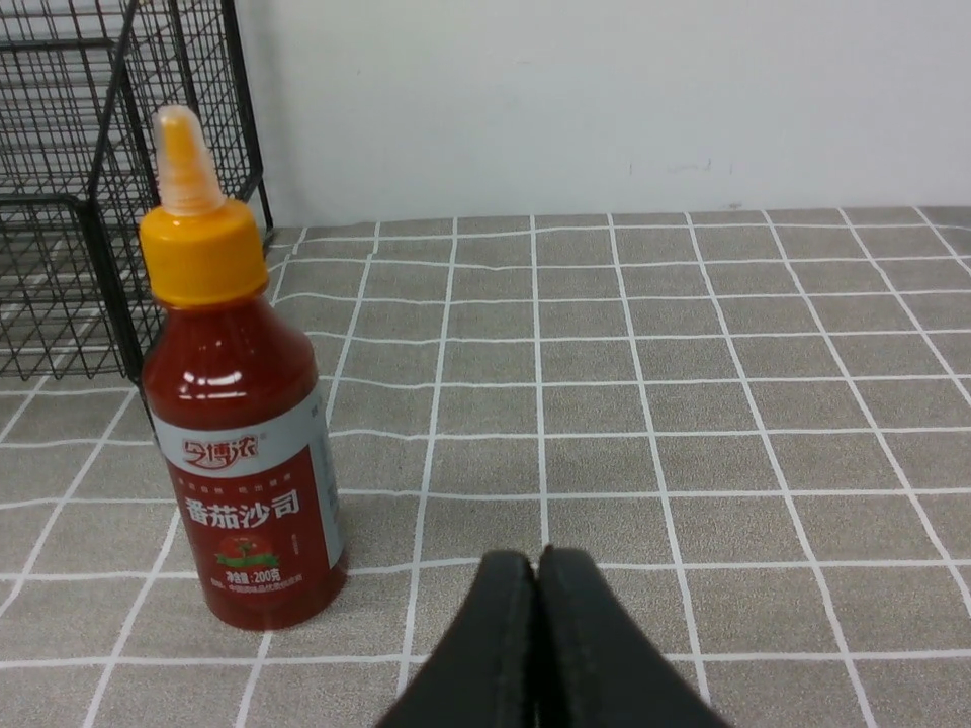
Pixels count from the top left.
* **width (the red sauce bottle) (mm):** 51
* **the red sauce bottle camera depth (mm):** 272
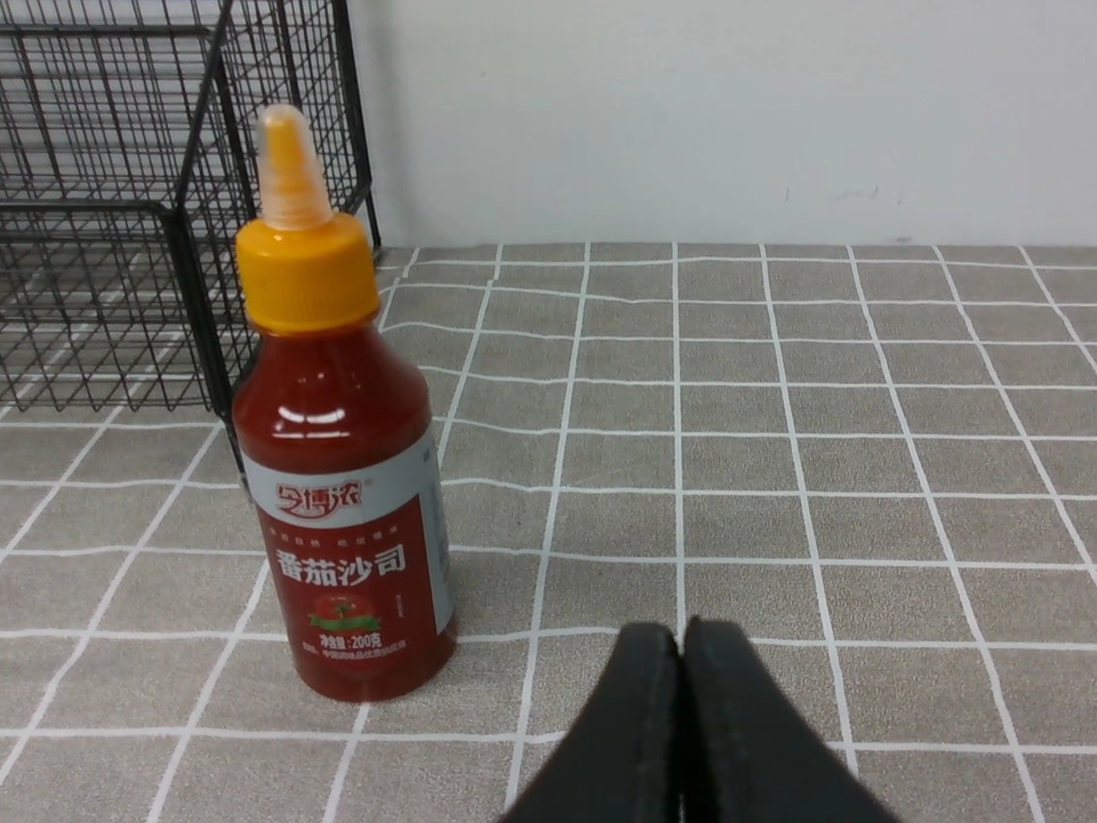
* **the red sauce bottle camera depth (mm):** 271
